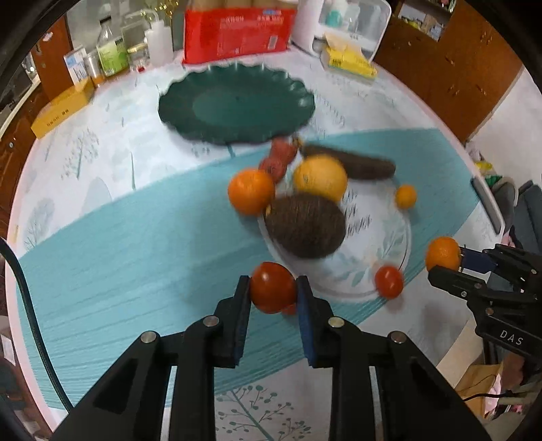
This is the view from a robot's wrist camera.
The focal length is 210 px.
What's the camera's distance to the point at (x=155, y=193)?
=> approx. 20.6 centimeters
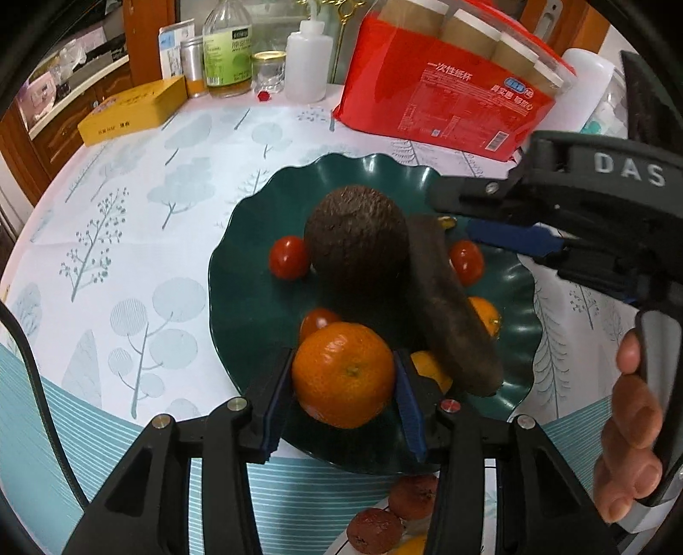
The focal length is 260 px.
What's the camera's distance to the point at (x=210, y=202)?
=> approx. 19.7 centimeters
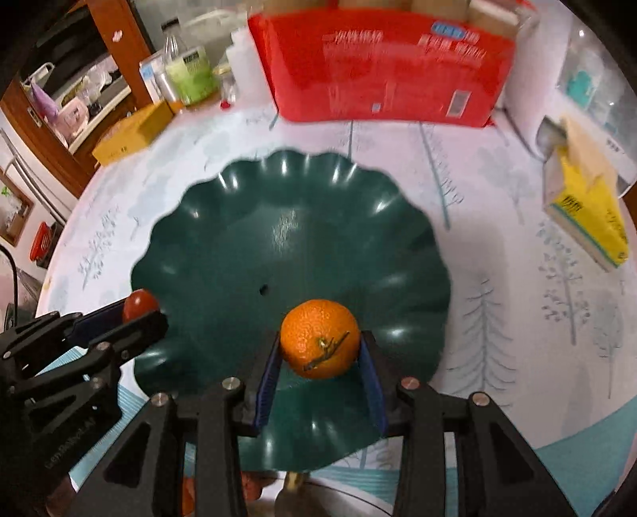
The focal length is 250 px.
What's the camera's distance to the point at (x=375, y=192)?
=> approx. 17.3 centimeters
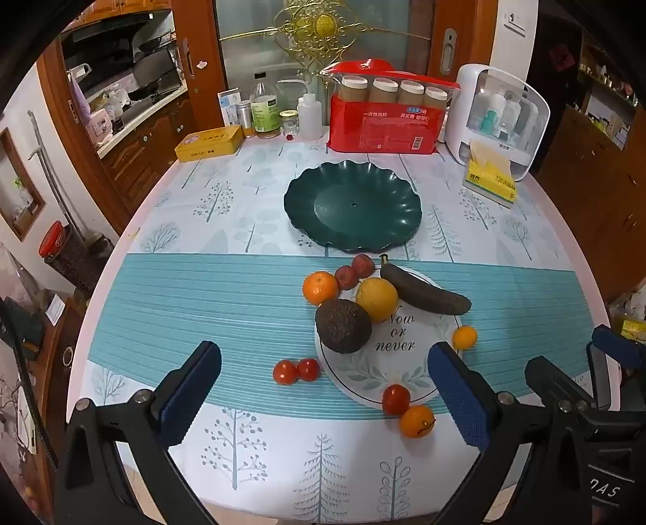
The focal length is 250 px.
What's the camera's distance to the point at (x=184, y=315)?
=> approx. 32.1 centimeters
